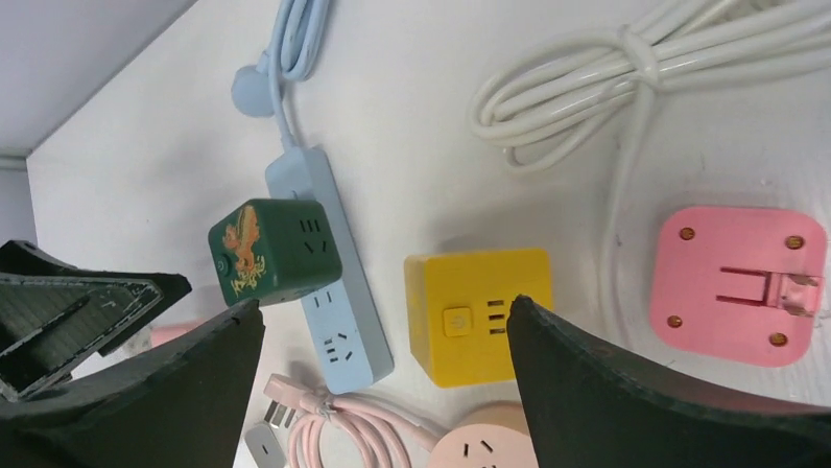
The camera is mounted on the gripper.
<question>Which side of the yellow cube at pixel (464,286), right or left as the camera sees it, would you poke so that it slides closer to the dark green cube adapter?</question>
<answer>Right.</answer>
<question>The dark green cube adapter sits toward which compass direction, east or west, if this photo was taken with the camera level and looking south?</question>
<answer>East.</answer>
